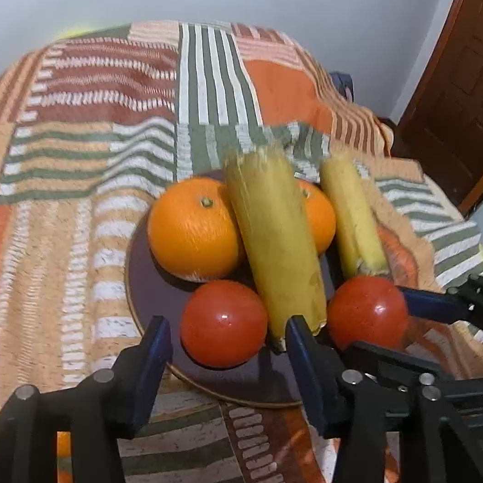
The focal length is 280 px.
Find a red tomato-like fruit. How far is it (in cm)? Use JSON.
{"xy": [224, 315], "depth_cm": 13.4}
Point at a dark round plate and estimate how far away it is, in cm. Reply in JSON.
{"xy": [262, 382], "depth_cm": 14.5}
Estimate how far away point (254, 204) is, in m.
0.139
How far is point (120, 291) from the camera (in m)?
0.166
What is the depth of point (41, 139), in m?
0.229
